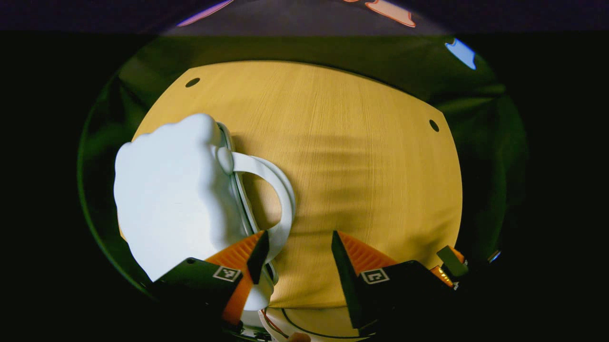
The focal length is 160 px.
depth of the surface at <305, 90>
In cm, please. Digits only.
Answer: 33.3
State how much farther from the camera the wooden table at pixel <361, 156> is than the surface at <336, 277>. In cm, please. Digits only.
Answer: 8.2
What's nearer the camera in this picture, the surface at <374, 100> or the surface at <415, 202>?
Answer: surface at <415, 202>
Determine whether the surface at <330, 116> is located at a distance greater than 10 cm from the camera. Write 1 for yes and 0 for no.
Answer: 1
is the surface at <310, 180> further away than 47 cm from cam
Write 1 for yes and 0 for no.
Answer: 0
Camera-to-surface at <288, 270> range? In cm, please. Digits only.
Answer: 21.6
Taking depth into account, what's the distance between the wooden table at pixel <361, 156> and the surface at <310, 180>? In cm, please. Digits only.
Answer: 12.3
